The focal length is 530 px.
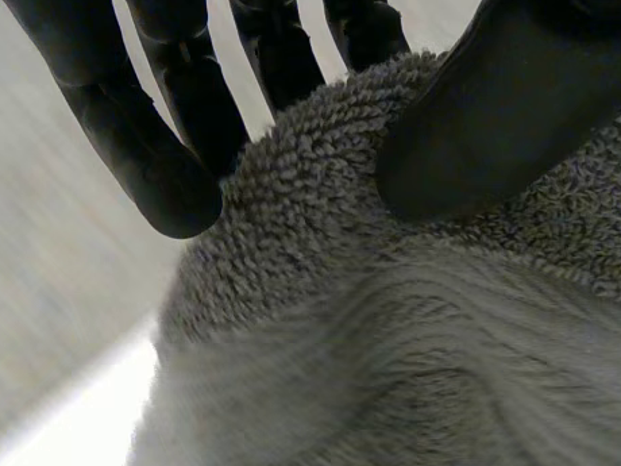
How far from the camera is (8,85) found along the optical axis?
584 mm

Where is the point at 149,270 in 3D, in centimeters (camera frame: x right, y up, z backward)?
(-20.0, -4.7, -66.7)

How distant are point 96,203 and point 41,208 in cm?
5.8

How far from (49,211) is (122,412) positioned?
0.822 ft

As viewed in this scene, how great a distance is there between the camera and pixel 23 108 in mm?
592

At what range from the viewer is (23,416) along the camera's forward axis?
2.027 ft

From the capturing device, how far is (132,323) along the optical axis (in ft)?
2.18

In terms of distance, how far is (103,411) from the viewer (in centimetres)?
53.4

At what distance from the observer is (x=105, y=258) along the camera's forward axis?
643 mm

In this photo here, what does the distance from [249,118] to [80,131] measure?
0.21 m

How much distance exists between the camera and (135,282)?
66.0 cm

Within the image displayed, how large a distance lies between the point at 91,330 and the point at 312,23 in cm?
49.3

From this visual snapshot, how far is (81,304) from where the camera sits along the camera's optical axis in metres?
0.64

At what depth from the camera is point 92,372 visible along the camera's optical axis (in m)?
0.64

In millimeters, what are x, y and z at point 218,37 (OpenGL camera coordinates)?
(-116, 248, -677)

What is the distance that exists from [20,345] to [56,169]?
8.03 inches

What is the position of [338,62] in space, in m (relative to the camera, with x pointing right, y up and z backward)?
(0.040, 0.242, -0.756)
